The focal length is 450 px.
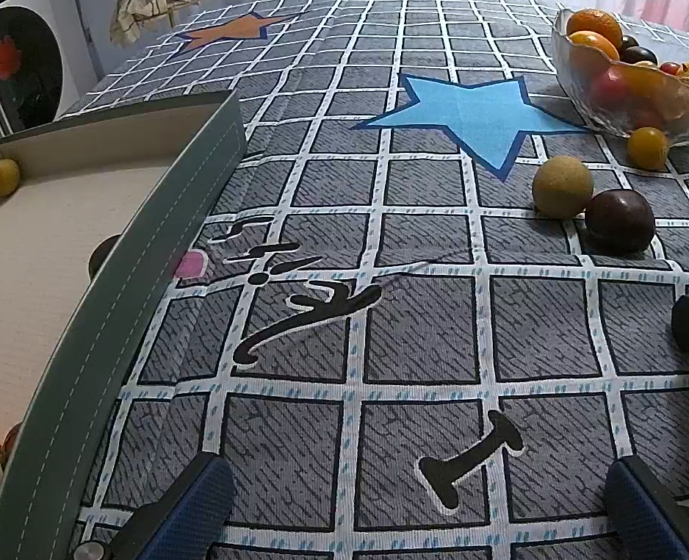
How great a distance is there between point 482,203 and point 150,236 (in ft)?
0.426

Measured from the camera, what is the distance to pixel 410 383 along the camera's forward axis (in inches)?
4.99

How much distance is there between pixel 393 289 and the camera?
0.152 meters

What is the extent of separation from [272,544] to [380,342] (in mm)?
68

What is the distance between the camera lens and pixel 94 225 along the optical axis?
0.204m

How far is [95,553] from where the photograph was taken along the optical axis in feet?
0.213

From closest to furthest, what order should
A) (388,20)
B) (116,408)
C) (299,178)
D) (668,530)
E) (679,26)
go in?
(668,530) → (116,408) → (299,178) → (388,20) → (679,26)

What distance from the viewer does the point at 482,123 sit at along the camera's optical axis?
22.9 centimetres

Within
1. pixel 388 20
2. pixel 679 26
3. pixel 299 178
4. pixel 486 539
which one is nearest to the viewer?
pixel 486 539

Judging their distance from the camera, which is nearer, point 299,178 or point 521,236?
point 521,236

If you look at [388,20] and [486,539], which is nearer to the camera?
[486,539]

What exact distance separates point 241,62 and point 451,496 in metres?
0.360

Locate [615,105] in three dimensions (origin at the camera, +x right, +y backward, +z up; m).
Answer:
(0.142, -0.203, 0.101)

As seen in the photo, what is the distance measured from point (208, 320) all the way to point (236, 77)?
240mm

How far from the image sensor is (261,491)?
109 mm

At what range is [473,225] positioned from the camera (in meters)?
0.171

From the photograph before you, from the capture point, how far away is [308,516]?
0.104m

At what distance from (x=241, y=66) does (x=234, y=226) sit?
8.67 inches

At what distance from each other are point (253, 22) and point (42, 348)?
43.4 centimetres

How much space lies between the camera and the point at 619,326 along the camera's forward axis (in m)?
0.130

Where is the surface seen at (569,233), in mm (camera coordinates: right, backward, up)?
(88, -163, 20)

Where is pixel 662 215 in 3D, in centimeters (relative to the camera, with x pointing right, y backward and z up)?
(14.2, -16.8, 3.3)

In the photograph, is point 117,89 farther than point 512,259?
Yes
